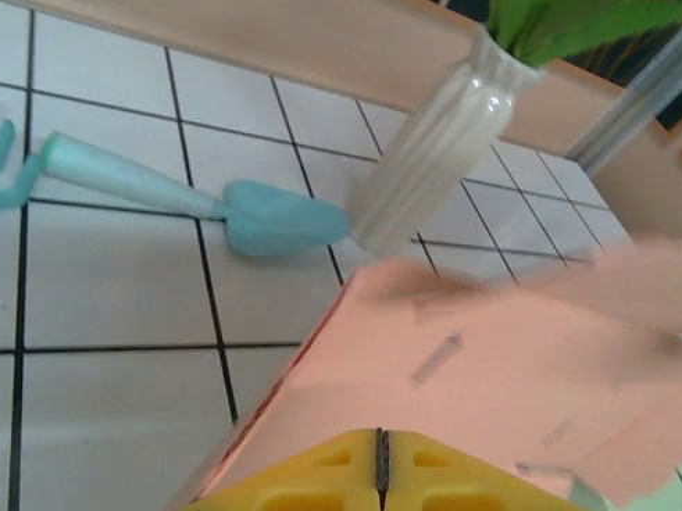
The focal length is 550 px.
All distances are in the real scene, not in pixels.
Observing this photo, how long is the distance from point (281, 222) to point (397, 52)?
1.005ft

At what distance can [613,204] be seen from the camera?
31.39 inches

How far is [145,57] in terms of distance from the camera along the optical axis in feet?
1.523

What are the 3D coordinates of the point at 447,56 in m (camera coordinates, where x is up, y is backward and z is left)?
(0.231, -0.631, -0.124)

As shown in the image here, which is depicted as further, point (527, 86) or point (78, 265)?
point (527, 86)

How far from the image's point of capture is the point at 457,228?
1.722 feet

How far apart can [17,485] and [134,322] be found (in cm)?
9.5

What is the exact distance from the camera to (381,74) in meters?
0.619

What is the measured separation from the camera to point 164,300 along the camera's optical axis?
32.5 cm

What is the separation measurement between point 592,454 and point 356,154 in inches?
13.31

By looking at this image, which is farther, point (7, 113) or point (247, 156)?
point (247, 156)

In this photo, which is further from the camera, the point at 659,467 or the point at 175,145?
the point at 175,145

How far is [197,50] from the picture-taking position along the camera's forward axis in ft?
1.694

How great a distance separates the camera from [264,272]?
0.375 m

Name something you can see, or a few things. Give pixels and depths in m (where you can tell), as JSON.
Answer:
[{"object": "teal trowel", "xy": [274, 217], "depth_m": 0.400}, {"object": "pink box", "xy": [531, 367]}]

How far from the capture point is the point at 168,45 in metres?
0.495

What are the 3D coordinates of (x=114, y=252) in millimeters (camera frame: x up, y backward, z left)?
(2, -331, 133)

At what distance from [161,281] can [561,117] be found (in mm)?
639
